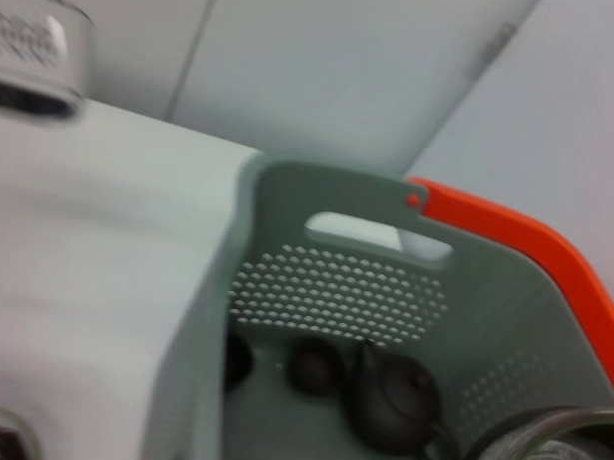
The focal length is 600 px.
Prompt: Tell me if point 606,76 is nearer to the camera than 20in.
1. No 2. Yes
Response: 2

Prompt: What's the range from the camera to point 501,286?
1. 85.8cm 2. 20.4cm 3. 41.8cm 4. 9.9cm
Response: 3

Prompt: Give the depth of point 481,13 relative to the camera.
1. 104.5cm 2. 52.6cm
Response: 2

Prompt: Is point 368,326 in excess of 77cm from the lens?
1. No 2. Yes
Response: 1

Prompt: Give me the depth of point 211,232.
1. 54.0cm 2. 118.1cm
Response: 1

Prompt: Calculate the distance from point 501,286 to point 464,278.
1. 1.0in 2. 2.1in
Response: 1

